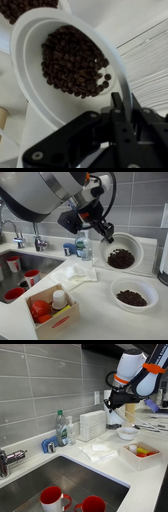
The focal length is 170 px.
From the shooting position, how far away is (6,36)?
0.31m

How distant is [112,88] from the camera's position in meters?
0.20

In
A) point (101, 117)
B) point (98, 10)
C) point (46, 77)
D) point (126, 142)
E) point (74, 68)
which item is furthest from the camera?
point (98, 10)

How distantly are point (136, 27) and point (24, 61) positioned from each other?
0.22 metres

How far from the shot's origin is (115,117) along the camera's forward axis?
0.387ft

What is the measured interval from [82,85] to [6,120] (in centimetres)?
58.4

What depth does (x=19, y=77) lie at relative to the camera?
0.712 ft

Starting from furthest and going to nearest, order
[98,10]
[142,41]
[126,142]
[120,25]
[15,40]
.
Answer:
[142,41], [120,25], [98,10], [15,40], [126,142]

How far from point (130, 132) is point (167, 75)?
229 millimetres

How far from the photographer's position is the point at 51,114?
0.763 feet

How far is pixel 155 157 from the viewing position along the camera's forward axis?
0.08 m

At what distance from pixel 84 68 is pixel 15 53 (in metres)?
0.08

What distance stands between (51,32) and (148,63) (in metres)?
0.21

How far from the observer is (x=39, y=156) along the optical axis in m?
0.08

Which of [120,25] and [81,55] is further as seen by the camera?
[120,25]

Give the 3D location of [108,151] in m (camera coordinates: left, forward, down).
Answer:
(-0.013, 0.089, 0.035)

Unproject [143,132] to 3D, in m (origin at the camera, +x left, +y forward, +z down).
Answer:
(-0.040, 0.112, 0.033)

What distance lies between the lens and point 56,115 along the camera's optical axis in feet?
0.77

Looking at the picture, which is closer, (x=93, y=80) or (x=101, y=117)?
(x=101, y=117)

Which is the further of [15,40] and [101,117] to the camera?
[15,40]

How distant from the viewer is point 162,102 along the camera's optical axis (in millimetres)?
272

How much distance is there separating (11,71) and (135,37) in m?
0.31

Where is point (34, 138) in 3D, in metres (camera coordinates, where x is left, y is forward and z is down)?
(0.106, 0.372, 0.117)
